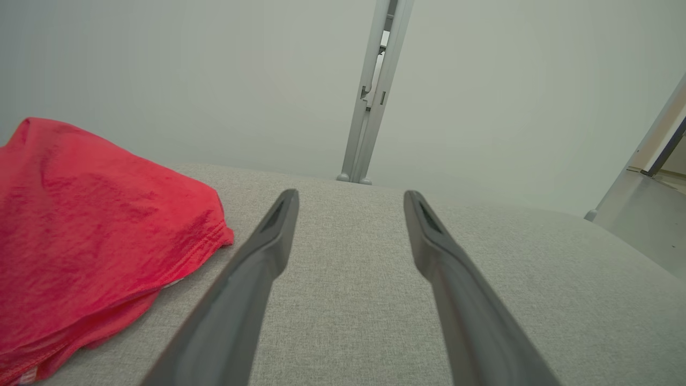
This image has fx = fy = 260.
How far does the camera sit from the point at (x=280, y=93)?

The camera sees the point at (x=280, y=93) at a depth of 0.677 m.

How much distance lies between the point at (x=479, y=141) and the point at (x=621, y=287), point to point?

Between the point at (x=479, y=141) and the point at (x=621, y=287), the distance is 0.515 m.

Which has the lower depth value, the point at (x=621, y=287) or the point at (x=594, y=103)?

Of the point at (x=621, y=287) and the point at (x=594, y=103), the camera is closer to the point at (x=621, y=287).

Range to the point at (x=413, y=121)?

From where the picture was taken, the point at (x=413, y=121) is about 0.738 m away.

the depth at the point at (x=479, y=141)?

The distance between the camera and the point at (x=479, y=141) comes out to 0.787 m.

Where along the depth axis is the point at (x=545, y=348), counting from the camera?

In camera coordinates, the point at (x=545, y=348) has a depth of 0.241 m.

Is the point at (x=612, y=143) in excess of 0.37 m from the lens? Return a boolean.

True

